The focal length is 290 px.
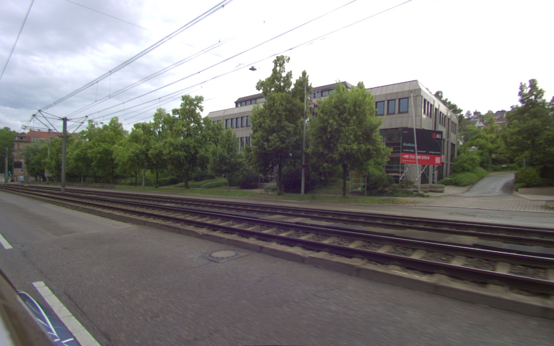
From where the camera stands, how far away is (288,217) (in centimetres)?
993

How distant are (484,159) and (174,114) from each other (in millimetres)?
44240

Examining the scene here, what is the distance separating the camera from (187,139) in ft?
114

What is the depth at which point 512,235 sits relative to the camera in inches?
255

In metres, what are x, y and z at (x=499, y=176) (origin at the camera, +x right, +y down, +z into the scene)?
(28.44, 0.50, 36.18)

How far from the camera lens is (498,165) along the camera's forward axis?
166 feet

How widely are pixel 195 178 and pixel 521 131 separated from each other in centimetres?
4076

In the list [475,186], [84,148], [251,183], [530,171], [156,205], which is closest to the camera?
[156,205]

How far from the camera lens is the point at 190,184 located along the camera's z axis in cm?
4582

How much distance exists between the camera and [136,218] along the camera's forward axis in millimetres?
9368

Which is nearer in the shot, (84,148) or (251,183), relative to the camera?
(251,183)

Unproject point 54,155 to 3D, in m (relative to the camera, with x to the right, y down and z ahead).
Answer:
(-59.72, -4.28, 78.81)

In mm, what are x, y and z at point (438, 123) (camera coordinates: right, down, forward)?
(21139, -5990, 36791)

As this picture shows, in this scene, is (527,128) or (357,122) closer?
(357,122)

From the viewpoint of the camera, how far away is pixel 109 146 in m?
50.7

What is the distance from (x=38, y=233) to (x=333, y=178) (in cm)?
2905

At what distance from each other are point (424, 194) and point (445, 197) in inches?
57.5

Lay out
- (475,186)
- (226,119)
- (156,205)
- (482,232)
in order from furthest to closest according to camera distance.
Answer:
(226,119)
(475,186)
(156,205)
(482,232)

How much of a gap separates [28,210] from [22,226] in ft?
21.3

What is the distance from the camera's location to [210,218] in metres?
10.5

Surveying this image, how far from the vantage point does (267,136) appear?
23.3 m

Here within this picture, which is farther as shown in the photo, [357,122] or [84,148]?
[84,148]

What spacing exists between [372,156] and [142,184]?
45.0 m
